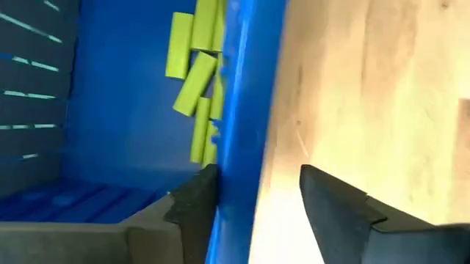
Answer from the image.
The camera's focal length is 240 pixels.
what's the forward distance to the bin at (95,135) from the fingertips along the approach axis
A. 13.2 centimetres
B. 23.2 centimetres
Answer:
A. 13.2 centimetres
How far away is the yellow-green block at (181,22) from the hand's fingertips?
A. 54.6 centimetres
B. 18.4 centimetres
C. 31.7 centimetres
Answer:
B. 18.4 centimetres
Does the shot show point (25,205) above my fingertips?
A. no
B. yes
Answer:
A. no
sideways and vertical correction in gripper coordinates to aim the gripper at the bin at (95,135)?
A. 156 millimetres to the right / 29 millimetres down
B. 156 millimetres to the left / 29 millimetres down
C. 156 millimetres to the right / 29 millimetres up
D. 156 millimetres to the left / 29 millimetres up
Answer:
B. 156 millimetres to the left / 29 millimetres down
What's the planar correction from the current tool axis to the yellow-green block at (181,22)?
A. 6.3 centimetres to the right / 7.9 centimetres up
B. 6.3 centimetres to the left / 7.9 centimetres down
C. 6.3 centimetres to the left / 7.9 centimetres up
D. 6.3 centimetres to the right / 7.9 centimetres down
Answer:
C. 6.3 centimetres to the left / 7.9 centimetres up
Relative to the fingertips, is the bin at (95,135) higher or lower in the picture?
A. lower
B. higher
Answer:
B. higher
